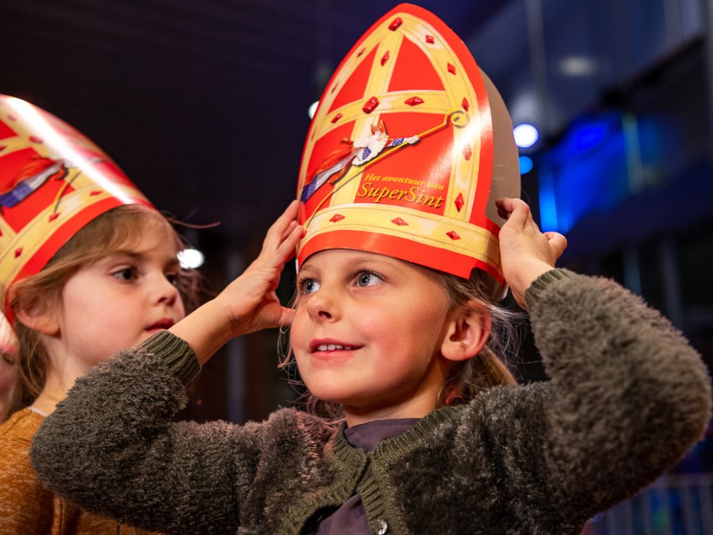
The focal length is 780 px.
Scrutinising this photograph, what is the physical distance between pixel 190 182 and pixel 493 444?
6.68m

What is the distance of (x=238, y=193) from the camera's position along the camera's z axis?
758 cm

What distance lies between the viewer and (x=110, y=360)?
3.49 feet

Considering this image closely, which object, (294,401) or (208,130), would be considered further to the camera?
(208,130)

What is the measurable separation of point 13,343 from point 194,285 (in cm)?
38

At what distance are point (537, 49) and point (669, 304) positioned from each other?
8.35 feet

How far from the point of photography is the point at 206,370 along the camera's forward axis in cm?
173

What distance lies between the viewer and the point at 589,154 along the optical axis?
5939 millimetres

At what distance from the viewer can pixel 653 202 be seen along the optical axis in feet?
19.2

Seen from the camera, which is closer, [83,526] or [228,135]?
[83,526]

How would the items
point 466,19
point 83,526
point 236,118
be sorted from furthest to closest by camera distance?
1. point 236,118
2. point 466,19
3. point 83,526

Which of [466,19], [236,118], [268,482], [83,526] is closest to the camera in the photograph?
[268,482]

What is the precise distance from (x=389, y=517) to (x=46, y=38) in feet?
15.9

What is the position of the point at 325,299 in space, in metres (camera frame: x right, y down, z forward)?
(-0.04, 0.04, 1.02)

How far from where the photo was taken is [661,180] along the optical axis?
5.43 meters

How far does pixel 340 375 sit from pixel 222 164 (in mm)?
6224

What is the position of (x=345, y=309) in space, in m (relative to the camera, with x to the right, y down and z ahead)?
(-0.01, 0.05, 1.00)

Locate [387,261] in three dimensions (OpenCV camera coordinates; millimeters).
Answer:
(40, -8, 1016)

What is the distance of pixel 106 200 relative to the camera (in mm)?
1427

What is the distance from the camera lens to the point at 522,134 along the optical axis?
217 inches

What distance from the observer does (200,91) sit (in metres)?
5.80

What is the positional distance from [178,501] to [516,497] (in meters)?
0.45
